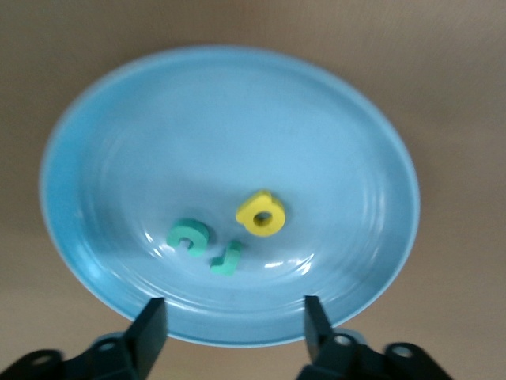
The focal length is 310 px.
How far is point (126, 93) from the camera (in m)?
0.136
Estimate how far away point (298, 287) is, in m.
0.214
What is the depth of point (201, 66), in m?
0.131
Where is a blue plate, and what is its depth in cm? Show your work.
Location: (143, 127)
Edge pixels: (41, 197), (419, 197)
Size in the image = 419 - 41 = 378 px
Physical size ≈ 18.9 cm
Depth = focal length · physical size / size in the image = 310 · 18.9 / 378 = 15.5 cm
